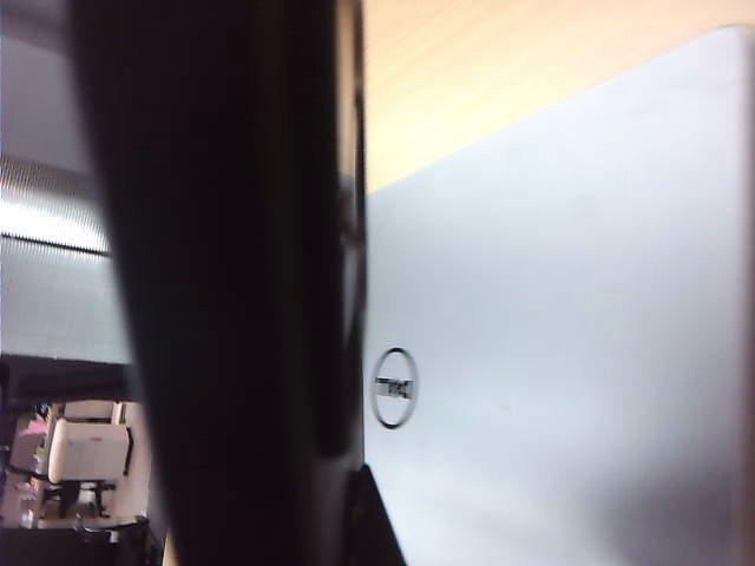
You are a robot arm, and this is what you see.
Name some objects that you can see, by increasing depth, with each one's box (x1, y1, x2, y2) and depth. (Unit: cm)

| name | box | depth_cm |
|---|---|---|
| silver laptop | [365, 27, 755, 566] | 18.5 |
| white office chair | [45, 419, 132, 518] | 409.4 |

